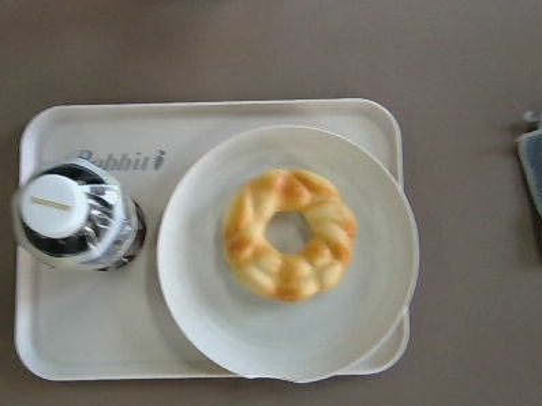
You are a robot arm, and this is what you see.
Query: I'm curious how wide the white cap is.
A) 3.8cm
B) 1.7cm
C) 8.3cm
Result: A)
